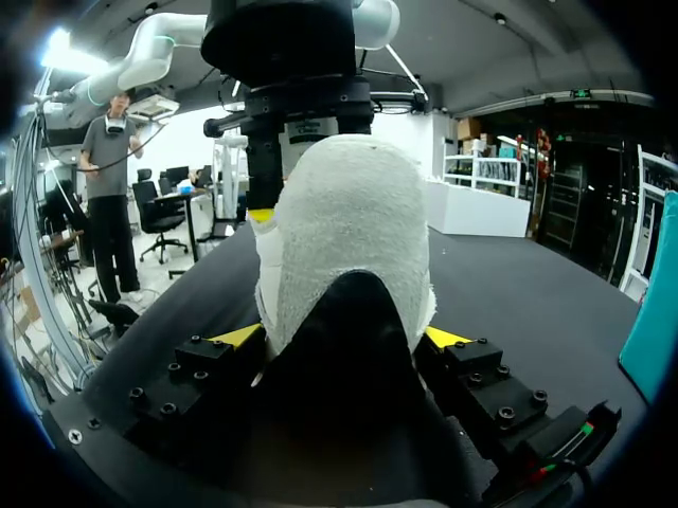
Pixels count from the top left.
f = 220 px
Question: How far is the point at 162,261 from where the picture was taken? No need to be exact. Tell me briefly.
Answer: Close to 194 centimeters.

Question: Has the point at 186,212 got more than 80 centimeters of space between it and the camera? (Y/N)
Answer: Y

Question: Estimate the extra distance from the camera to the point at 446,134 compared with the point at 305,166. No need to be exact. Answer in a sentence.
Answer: Depth difference is 424 centimeters.

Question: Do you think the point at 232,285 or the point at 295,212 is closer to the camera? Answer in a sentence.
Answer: The closer one is the point at 295,212.

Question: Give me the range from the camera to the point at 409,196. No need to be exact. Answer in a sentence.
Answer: It's roughly 8 centimeters from the lens.

